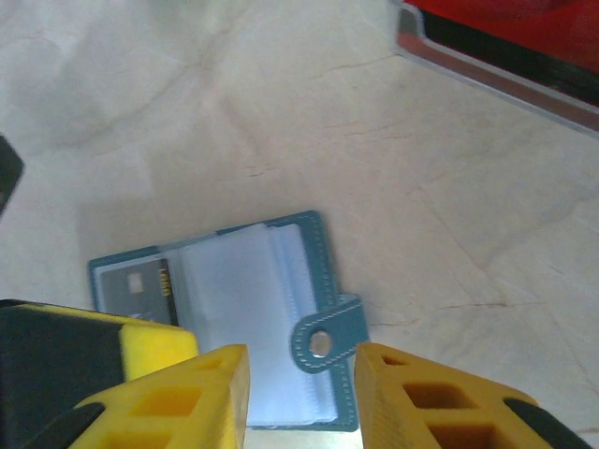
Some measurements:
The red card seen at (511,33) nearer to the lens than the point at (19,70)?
yes

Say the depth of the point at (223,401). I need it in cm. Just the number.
6.6

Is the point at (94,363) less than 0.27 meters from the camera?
yes

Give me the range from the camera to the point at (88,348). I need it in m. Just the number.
0.113

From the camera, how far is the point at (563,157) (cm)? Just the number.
13.9

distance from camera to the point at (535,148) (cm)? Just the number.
14.2

